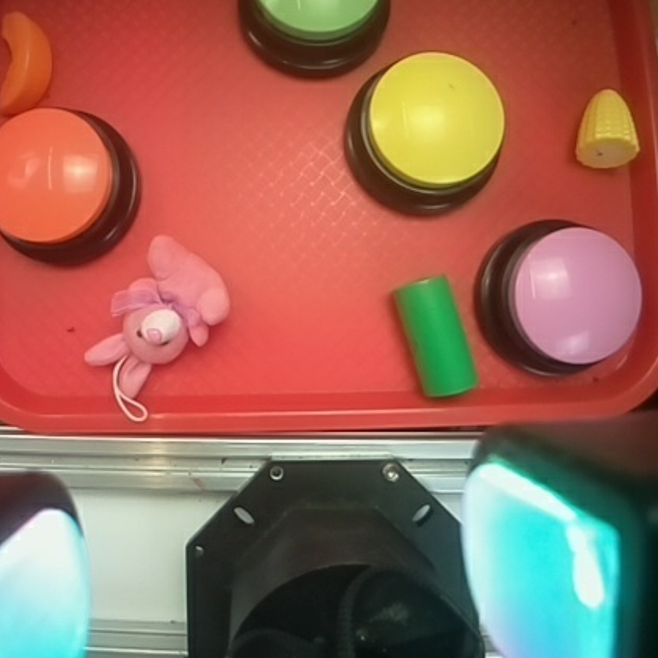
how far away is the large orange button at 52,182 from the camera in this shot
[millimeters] 263 millimeters.
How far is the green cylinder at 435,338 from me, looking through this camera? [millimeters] 278 millimeters.
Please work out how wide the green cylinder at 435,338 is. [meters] 0.030 meters.
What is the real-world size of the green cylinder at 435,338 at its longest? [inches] 2.6 inches.
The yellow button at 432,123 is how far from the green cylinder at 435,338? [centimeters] 11.4 centimeters.
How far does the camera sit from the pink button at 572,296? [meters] 0.270 meters.
